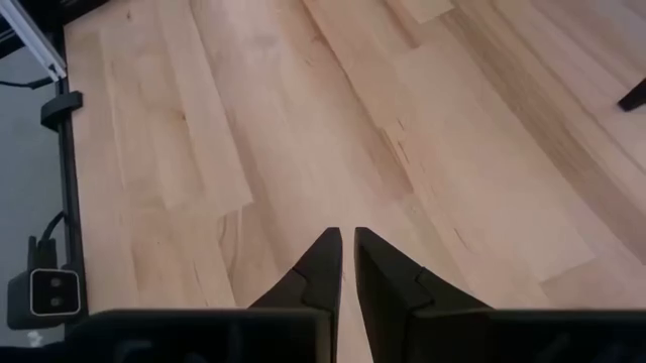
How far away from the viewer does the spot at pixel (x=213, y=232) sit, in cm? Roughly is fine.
32 cm from the camera.
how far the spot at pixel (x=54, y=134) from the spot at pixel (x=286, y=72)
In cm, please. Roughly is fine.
That's roughly 31 cm.
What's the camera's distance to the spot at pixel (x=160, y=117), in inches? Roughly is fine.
It's roughly 15 in from the lens.
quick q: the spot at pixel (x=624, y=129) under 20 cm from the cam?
No
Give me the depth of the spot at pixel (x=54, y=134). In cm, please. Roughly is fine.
I'd estimate 42 cm.
